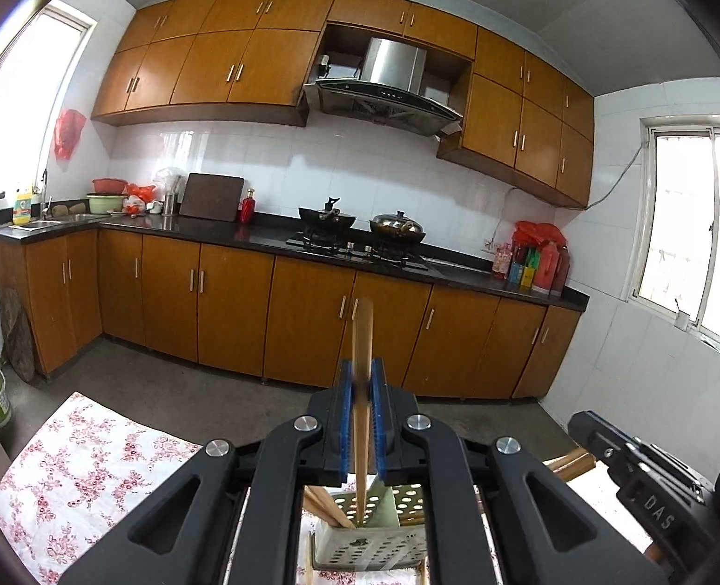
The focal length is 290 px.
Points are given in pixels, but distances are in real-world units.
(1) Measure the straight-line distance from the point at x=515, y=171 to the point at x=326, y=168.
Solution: Looks like 1166 mm.
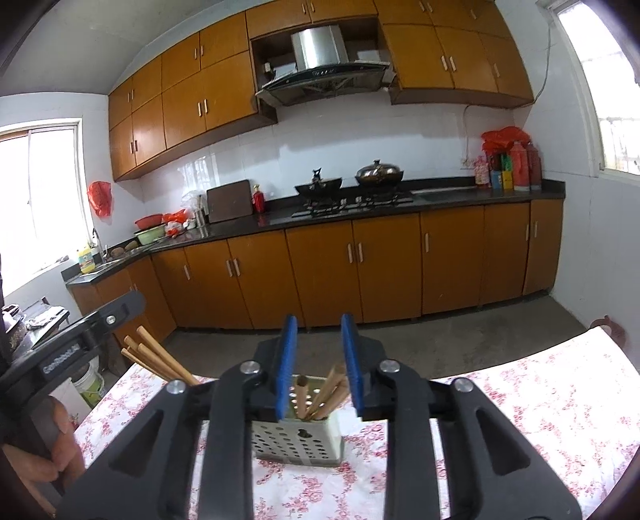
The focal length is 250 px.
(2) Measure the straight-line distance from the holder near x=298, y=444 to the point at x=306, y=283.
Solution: Looks like 1228 mm.
